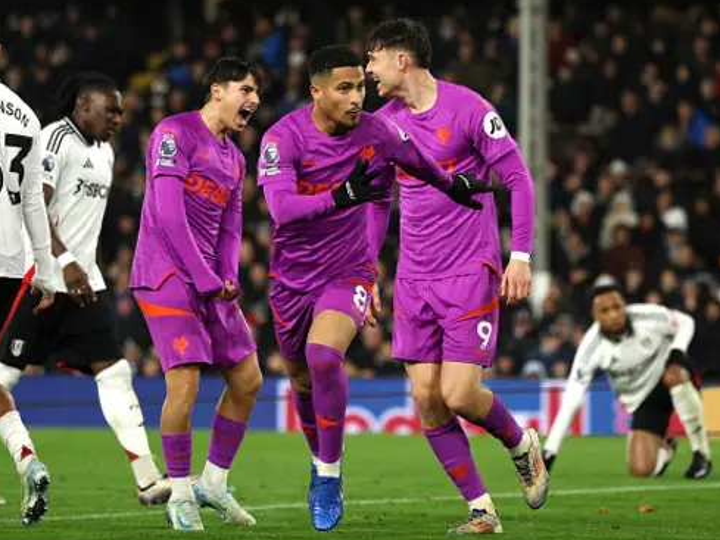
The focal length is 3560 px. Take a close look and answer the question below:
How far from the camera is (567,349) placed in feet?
138

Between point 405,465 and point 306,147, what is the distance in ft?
41.3

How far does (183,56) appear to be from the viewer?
55622 mm

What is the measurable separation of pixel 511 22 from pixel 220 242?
109ft

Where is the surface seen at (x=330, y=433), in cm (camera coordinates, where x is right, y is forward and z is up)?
(-15, 1822, -84)

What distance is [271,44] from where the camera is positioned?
5407cm

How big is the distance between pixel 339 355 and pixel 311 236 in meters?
0.75

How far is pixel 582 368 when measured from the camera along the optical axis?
2955cm

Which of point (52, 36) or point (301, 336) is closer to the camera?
point (301, 336)

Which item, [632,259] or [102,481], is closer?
[102,481]

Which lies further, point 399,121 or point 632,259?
point 632,259

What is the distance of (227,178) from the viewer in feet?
61.8

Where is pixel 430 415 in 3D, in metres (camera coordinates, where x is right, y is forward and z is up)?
(0.37, 18.65, -0.76)

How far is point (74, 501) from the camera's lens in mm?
22380

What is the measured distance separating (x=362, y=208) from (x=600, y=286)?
1253cm

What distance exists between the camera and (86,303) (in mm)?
22111

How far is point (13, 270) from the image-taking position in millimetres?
18094

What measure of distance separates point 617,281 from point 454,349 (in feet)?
81.3

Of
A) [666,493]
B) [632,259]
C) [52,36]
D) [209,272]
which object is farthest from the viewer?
[52,36]

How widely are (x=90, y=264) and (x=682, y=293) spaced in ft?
63.3

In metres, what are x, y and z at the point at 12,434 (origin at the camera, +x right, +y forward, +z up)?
(-1.85, 18.99, -0.88)

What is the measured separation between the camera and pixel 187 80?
54.5m

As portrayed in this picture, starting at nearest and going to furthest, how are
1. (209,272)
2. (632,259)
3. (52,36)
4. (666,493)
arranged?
(209,272) < (666,493) < (632,259) < (52,36)
